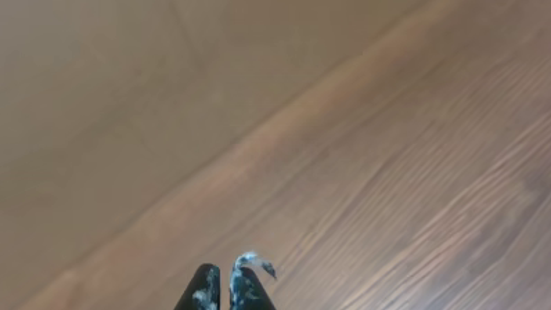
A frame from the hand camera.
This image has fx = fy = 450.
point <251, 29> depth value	78.1 cm.
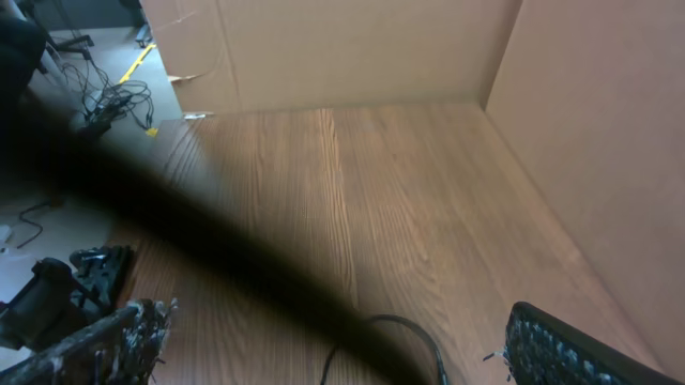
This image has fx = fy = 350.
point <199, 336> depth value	48.2 cm.
